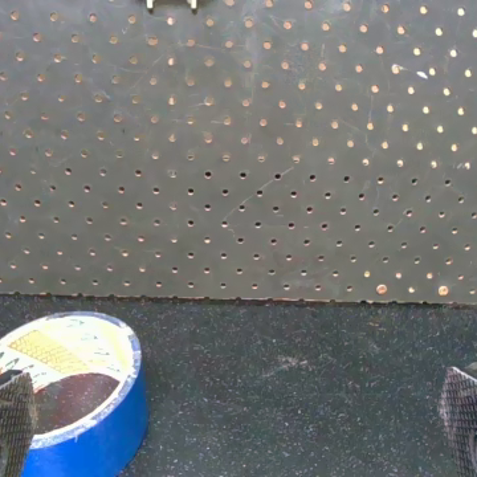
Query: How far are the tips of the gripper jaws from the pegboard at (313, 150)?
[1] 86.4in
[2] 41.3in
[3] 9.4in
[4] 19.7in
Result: 3
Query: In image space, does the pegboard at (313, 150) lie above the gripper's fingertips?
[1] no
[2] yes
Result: 2
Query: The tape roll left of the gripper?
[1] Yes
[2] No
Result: 1
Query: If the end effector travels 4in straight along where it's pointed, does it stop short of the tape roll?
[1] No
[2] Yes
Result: 2
